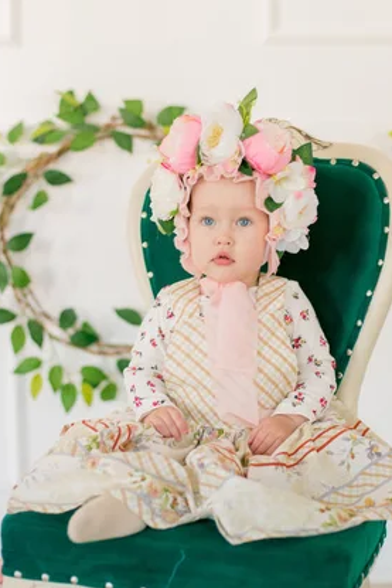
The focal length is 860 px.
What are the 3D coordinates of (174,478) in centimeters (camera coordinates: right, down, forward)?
(-3, 27, 130)

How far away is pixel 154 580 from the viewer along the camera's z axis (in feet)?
3.99

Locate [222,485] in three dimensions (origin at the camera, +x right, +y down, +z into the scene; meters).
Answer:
(0.04, 0.27, 1.24)

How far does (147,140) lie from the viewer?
2.35 m

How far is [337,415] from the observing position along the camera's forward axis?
155cm

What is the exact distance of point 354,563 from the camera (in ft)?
3.93

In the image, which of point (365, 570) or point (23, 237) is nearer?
point (365, 570)

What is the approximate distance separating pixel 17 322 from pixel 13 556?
1.21 m

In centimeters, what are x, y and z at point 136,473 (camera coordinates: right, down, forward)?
(-9, 26, 127)

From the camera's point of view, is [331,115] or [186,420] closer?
[186,420]

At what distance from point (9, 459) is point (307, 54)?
4.57ft

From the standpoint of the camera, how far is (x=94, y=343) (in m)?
2.41

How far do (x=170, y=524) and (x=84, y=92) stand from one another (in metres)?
1.44

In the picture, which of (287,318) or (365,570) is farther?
(287,318)

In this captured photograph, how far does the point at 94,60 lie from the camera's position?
2343 millimetres

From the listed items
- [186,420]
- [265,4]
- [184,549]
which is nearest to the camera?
[184,549]

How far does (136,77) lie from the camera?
2.34 meters

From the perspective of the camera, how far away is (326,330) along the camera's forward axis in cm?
168

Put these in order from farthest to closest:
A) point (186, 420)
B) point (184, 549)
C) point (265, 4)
point (265, 4)
point (186, 420)
point (184, 549)

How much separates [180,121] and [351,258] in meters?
0.42

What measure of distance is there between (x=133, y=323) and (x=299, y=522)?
1239 mm

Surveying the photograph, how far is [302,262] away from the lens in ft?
5.68

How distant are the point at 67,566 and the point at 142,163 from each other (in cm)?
134
